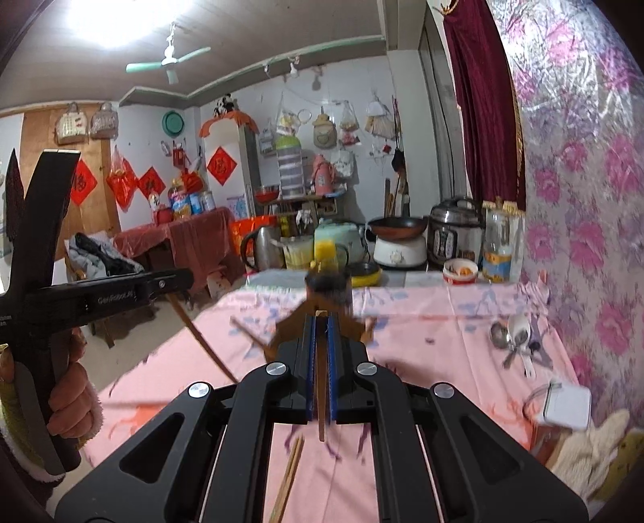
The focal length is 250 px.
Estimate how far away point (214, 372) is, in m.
0.47
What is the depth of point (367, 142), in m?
2.29
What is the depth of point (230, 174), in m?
2.43
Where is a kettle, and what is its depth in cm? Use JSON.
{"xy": [267, 251], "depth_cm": 114.4}
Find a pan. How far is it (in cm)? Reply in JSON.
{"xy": [414, 227], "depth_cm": 89.3}
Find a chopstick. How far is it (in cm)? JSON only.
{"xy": [296, 453], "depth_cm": 28.1}
